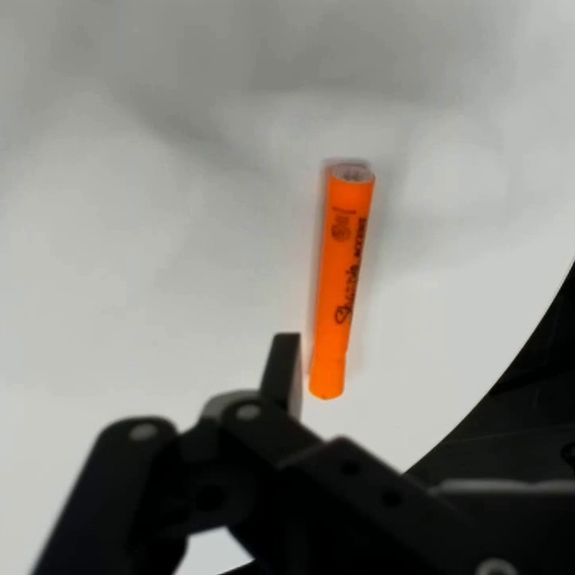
<question>is the marker thinner than 0.04 m across
True or false?</question>
<answer>true</answer>
<question>Range to the marker (meters)?</question>
<answer>0.238 m, roughly.</answer>
